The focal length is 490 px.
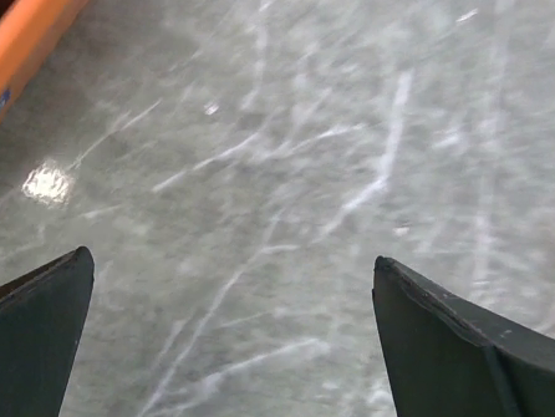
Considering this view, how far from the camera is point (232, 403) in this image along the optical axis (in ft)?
1.050

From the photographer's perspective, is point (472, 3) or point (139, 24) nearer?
point (139, 24)

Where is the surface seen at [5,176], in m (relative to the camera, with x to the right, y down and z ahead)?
(-0.153, -0.018, 0.265)

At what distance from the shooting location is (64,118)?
280 millimetres

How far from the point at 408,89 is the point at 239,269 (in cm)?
20.3

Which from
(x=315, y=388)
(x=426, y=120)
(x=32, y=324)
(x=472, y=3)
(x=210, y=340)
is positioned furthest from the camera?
(x=472, y=3)

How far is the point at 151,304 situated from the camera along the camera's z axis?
29.8 cm

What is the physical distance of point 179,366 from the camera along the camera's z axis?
0.305 meters

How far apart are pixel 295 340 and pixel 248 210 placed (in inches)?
3.83

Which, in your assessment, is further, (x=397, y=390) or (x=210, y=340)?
(x=210, y=340)

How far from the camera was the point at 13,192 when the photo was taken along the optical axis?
0.872ft

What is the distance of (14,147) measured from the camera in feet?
0.876

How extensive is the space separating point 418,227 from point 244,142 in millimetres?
162

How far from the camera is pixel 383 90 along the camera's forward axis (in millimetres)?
387

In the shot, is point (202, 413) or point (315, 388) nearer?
point (202, 413)

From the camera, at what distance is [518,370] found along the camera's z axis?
71mm

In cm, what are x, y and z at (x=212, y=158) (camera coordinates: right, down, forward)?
(-4.3, -3.3, 32.0)

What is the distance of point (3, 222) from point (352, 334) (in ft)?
0.813

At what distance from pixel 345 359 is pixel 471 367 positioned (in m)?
0.289

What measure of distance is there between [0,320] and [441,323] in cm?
8.7

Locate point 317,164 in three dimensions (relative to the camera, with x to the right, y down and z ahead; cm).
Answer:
(2.9, -3.2, 35.7)

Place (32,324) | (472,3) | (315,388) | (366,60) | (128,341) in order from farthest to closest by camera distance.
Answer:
(472,3)
(366,60)
(315,388)
(128,341)
(32,324)

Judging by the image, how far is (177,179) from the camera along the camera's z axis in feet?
1.014
